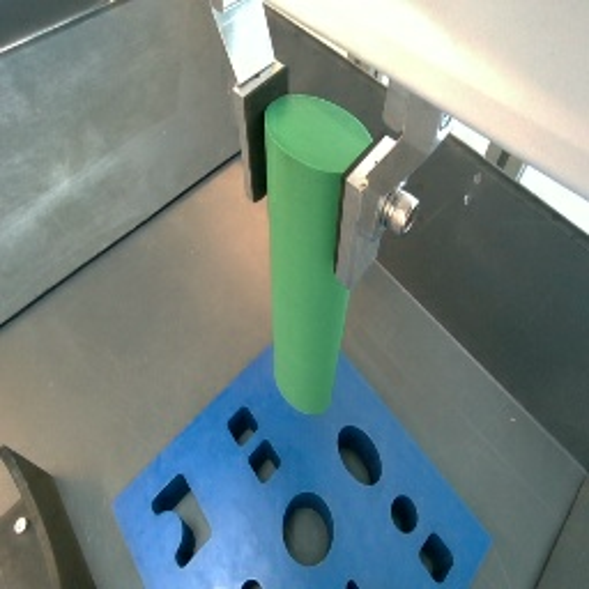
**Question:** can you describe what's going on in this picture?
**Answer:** a metal gripper is holding a long green peg upright between its two jaws. below it is a blue board with cut-out holes in various shapes, including ovals, squares and a notched one. it all sits inside a grey, walled work area.

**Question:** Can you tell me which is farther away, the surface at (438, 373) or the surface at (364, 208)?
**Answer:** The surface at (438, 373)

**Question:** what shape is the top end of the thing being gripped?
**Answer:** a pointed oval, like a leaf

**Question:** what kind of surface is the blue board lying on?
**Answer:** it's lying on a plain, smooth grey surface with grey walls around it.

